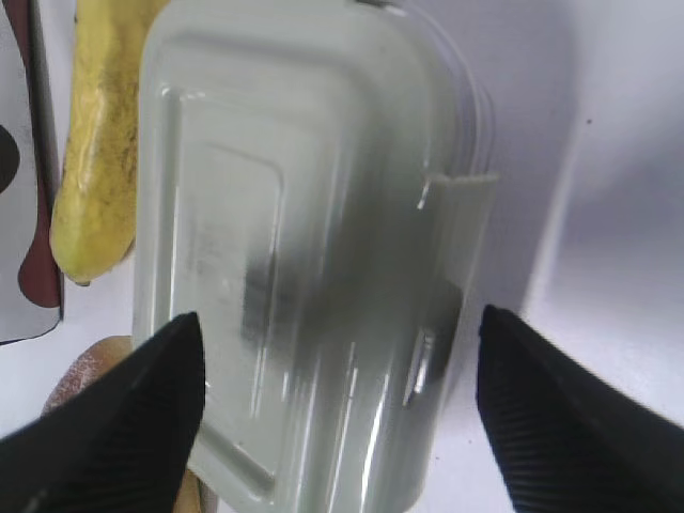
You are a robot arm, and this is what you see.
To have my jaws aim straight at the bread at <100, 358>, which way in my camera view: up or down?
Down.

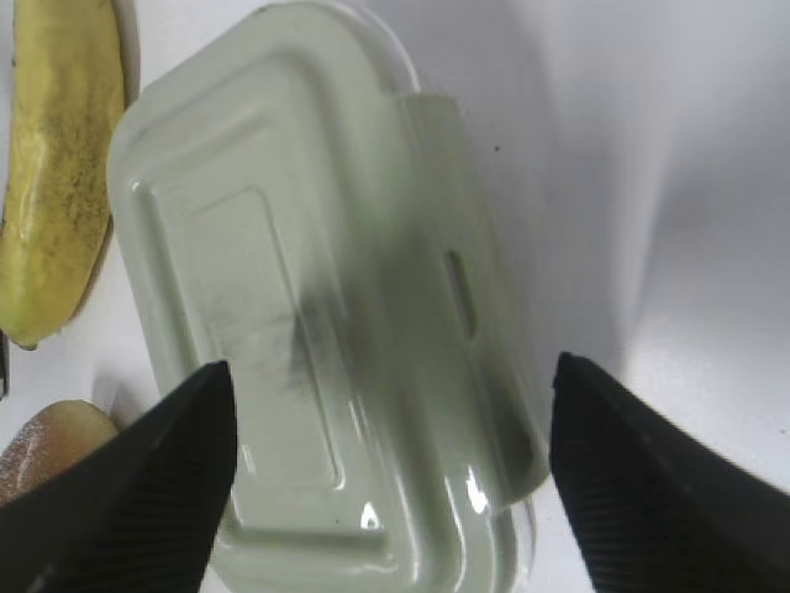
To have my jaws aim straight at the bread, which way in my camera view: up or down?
Down.

